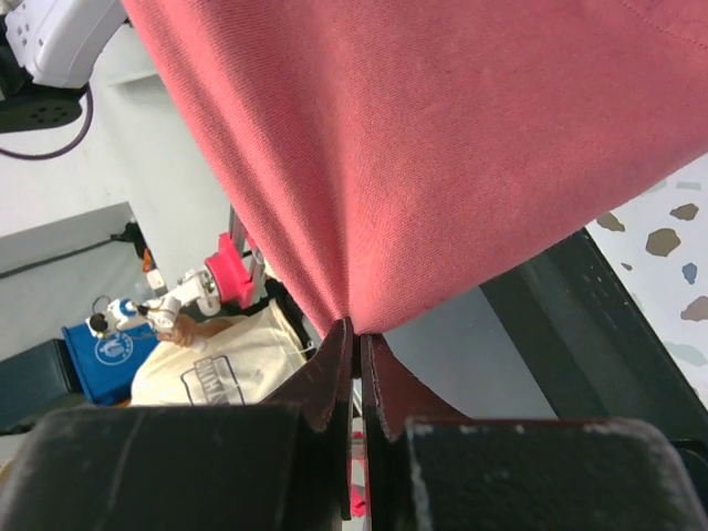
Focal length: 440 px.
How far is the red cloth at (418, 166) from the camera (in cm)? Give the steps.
Real size ≈ 17.2 cm
Edge pixels: (211, 166), (679, 166)
Size in pixels = 679 - 211 = 468 px
Distance = focal length · real size / size in pixels = 440 · 17.2 / 468 = 16.2 cm
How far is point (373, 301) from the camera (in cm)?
13.7
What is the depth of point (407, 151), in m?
0.158
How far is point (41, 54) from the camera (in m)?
0.403
